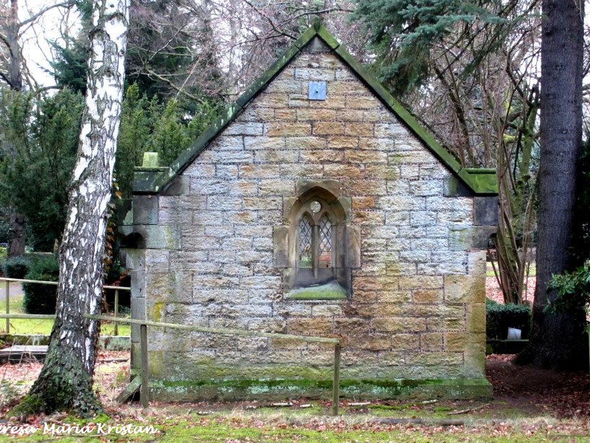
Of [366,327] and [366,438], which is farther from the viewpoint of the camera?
[366,327]

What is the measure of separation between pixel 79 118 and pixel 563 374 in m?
15.4

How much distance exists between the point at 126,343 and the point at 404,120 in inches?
336

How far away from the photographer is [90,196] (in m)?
6.65

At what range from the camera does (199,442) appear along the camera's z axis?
566 centimetres

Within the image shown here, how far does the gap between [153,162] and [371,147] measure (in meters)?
3.32

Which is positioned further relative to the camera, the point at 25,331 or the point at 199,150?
the point at 25,331

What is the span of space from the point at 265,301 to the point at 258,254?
0.64m

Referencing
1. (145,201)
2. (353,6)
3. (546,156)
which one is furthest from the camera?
(353,6)

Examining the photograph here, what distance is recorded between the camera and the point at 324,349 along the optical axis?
8.45 m

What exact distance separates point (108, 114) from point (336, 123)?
3.12 metres

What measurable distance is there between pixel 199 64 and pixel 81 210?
1498 centimetres

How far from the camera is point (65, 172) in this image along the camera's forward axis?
17832 mm

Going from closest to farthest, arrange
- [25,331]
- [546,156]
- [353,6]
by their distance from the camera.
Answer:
[546,156] < [25,331] < [353,6]

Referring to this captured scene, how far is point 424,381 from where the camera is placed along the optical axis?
332 inches

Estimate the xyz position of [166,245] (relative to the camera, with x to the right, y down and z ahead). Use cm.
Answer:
(-172, 32, 834)

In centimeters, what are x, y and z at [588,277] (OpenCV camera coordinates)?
(381, 72, 808)

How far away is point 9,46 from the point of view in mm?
26241

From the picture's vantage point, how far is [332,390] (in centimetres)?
828

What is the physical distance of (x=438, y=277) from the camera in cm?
846

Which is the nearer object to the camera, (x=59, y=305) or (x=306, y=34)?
(x=59, y=305)

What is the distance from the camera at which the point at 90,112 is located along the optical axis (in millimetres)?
6751

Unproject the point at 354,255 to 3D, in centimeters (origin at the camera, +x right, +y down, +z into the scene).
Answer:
(80, 45, 842)
